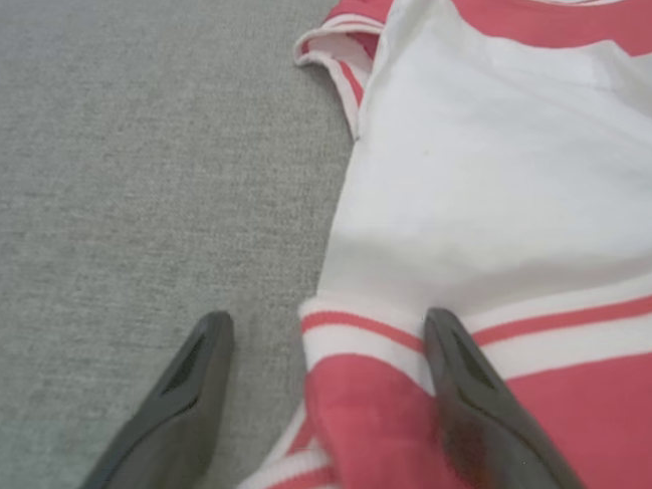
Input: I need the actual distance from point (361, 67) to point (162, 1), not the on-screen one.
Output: Approx. 0.115 m
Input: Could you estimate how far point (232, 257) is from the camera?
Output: Approx. 0.111 m
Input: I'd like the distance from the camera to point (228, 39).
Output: Approx. 0.185 m
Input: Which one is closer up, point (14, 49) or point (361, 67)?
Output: Point (361, 67)
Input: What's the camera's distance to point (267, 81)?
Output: Approx. 0.163 m
